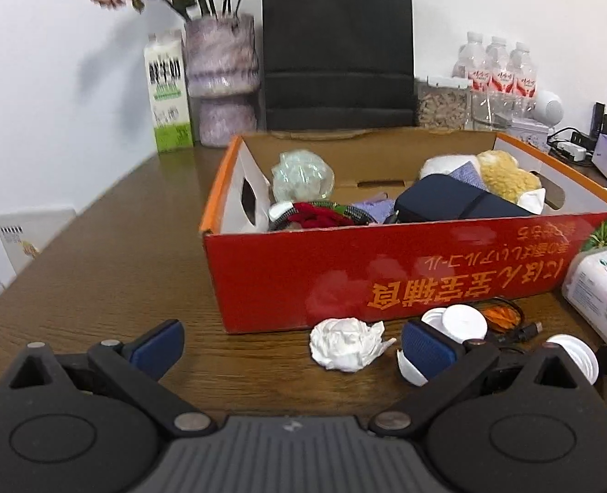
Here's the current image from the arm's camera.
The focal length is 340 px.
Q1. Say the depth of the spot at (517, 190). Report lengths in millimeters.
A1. 282 mm.

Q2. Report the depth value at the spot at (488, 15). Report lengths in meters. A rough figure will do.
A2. 0.52 m.

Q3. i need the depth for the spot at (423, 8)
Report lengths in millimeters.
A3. 536 mm.

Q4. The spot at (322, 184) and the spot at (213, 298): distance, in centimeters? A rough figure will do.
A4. 15 cm.

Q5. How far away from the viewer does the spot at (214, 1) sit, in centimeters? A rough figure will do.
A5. 49 cm.

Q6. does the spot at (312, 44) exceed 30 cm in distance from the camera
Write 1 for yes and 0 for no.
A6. 1

